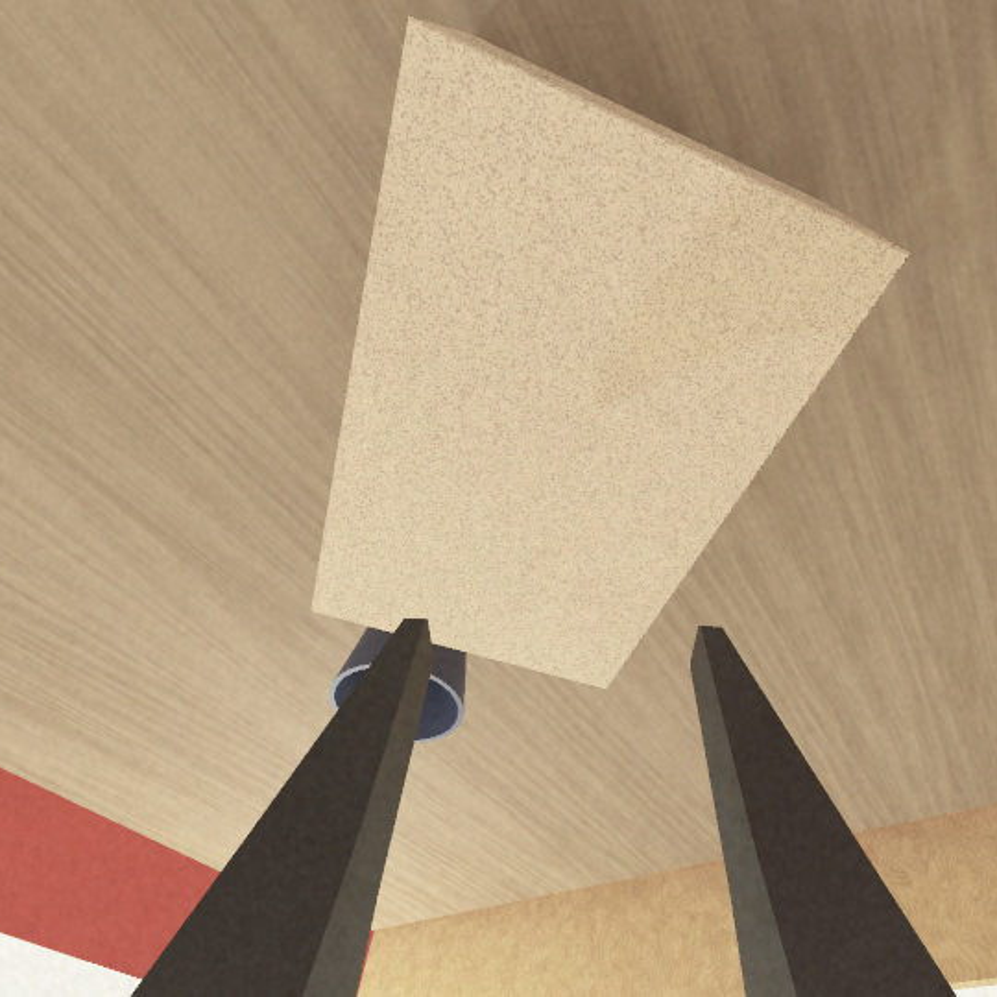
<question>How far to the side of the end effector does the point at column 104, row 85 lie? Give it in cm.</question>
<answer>18.3 left</answer>
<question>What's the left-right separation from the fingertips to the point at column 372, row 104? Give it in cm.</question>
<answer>7.8 left</answer>
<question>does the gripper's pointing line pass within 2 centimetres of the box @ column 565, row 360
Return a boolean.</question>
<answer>False</answer>
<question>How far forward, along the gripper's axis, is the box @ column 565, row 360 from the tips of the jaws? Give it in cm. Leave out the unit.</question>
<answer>8.5</answer>
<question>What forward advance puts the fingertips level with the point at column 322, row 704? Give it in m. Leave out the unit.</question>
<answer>0.184</answer>
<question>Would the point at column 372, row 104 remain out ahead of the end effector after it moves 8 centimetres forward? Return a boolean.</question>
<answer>True</answer>
